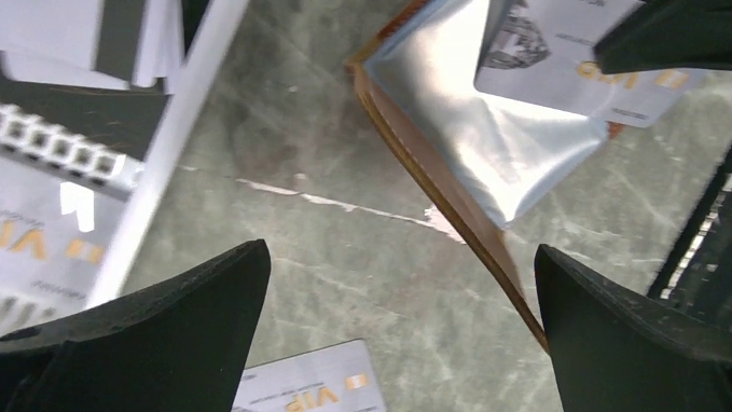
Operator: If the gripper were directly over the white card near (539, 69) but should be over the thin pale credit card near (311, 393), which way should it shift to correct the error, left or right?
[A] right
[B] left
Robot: B
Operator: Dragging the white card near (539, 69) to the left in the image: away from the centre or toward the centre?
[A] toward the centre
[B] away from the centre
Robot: A
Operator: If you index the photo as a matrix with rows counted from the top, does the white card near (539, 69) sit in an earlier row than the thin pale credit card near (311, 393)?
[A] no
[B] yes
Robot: B
